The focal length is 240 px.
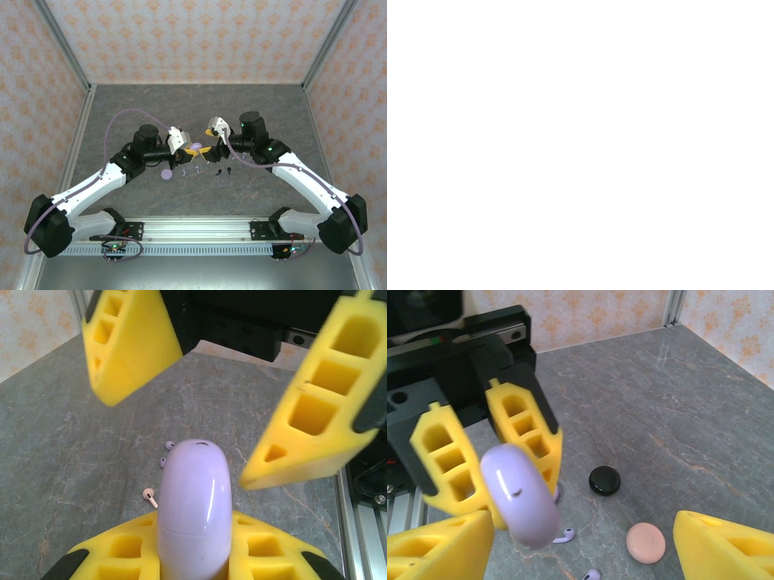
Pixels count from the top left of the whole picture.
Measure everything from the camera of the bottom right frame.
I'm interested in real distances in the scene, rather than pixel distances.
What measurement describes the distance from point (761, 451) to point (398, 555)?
0.498 metres

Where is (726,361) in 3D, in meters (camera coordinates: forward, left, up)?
(0.589, -0.363, 0.180)

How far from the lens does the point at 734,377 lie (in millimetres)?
544

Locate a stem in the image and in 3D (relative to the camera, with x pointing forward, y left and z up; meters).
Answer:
[564, 536], at (0.325, 0.025, -0.143)

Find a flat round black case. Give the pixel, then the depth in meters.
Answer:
[604, 481], 0.357 meters

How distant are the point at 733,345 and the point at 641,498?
1.666ft

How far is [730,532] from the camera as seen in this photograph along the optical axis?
72 millimetres

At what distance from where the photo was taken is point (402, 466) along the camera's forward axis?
39.4cm

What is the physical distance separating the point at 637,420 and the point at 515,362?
35.5 centimetres

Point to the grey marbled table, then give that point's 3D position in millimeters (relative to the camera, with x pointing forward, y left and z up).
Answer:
(677, 398), at (502, -202, 72)

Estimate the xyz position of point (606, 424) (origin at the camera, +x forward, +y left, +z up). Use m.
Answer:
(0.460, -0.045, 0.017)

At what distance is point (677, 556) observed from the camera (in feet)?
0.997

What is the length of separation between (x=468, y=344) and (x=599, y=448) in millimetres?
326

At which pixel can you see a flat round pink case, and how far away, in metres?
[645, 542], 0.298 metres

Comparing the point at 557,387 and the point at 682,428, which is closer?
the point at 682,428

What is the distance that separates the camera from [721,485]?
14.50 inches

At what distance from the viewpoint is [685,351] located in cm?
62.4

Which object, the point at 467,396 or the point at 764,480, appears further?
the point at 764,480

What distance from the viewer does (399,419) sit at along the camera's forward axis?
0.315ft

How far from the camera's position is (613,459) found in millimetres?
405

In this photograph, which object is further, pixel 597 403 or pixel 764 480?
pixel 597 403
